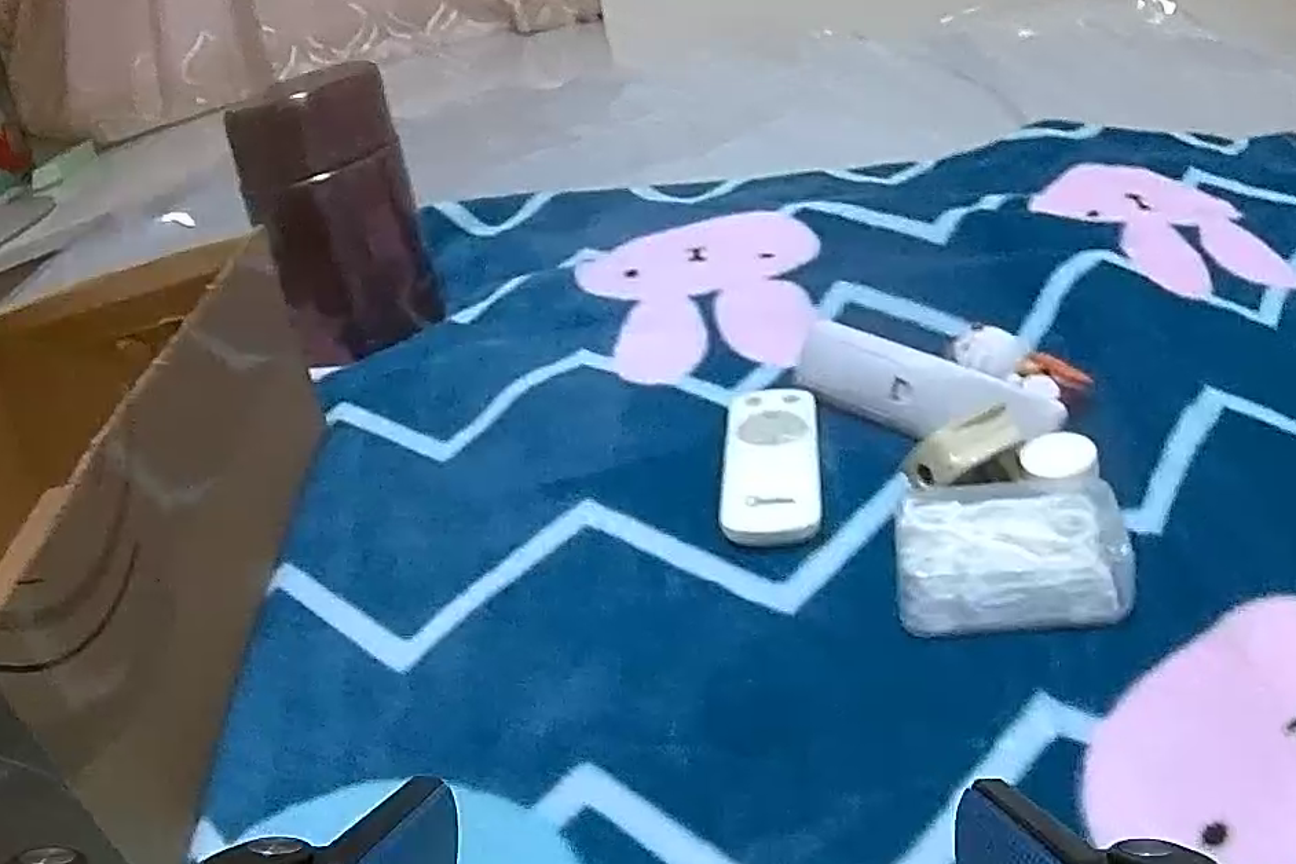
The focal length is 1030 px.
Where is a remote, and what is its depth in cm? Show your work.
Position in the image: (767, 495)
Edges: (722, 467), (817, 467)
Span in pixels = 817 - 722 = 95 px
Actual span ≈ 4.2 cm
Distance from the camera = focal length · actual span / span in pixels = 1030 · 4.2 / 95 = 45.5 cm
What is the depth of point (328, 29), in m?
1.884
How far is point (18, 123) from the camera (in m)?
1.833
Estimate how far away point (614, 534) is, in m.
0.442
